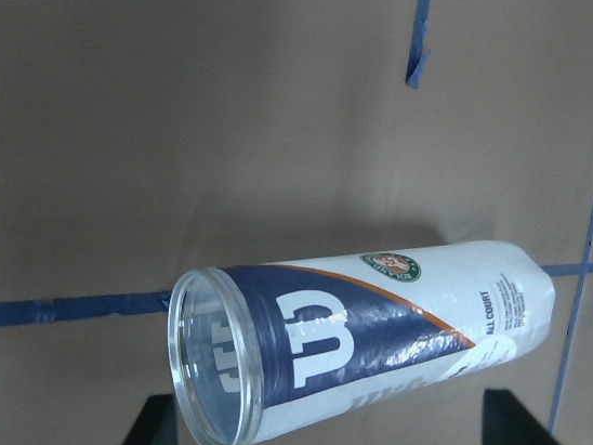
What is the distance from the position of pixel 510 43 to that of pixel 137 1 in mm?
249

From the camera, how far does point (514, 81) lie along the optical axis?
349 mm

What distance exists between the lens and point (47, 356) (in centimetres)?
21.0

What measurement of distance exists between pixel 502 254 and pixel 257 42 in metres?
0.179

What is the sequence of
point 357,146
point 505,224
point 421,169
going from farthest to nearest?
point 505,224, point 421,169, point 357,146

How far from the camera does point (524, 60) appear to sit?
0.351 m

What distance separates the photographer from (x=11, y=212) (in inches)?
7.61

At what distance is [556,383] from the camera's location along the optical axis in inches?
18.20

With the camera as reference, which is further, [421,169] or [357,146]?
[421,169]

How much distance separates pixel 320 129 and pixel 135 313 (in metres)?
0.132

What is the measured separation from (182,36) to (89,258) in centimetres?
10.4

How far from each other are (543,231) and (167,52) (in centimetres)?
32.5

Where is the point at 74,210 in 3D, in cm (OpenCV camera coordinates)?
(-9.2, -0.5, 20.6)

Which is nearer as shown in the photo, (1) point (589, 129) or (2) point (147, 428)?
(2) point (147, 428)

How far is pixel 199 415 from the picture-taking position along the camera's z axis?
20.6cm

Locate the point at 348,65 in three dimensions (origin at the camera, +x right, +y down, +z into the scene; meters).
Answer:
(0.028, -0.084, 0.270)

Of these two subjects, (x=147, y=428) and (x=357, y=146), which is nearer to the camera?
(x=147, y=428)

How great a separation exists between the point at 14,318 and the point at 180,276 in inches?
2.78

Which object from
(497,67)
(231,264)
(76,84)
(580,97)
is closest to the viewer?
(76,84)

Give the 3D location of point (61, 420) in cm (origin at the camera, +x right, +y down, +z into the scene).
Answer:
(-10.3, 8.7, 21.8)

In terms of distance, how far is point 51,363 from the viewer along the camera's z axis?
0.211 m

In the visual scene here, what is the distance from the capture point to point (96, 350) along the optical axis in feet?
0.726

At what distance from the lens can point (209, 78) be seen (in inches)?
9.00
